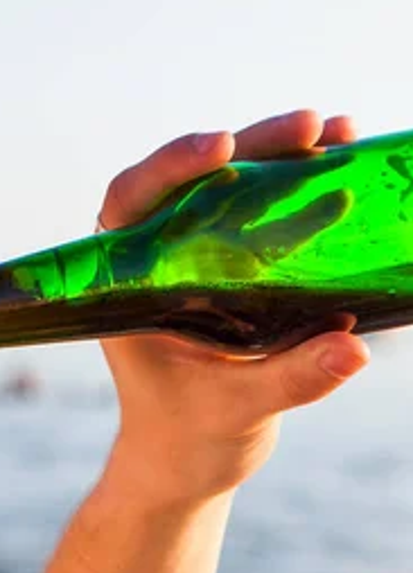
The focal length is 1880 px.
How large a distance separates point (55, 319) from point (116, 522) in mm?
226

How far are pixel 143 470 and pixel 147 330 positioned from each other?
145 mm

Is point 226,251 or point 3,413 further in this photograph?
point 3,413

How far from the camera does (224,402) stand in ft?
6.21

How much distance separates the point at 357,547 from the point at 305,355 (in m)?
16.1

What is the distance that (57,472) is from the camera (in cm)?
2591

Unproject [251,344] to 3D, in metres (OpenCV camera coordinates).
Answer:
(0.05, 0.06, 1.98)

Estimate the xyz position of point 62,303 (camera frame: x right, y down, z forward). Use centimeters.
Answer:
(-15, 2, 198)

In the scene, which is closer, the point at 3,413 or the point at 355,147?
the point at 355,147

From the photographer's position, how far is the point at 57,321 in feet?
6.52

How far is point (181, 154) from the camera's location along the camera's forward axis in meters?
1.77

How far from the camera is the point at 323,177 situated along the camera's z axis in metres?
1.95

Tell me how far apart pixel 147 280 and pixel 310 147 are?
24 centimetres

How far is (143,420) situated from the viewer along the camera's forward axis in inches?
76.7

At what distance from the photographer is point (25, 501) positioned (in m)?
22.6

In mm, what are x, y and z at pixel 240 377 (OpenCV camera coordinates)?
(34, 91, 1886)

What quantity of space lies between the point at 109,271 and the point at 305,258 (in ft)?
0.68

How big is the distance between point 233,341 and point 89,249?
0.60ft

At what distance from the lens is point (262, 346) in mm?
1973

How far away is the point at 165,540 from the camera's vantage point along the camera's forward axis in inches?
79.1
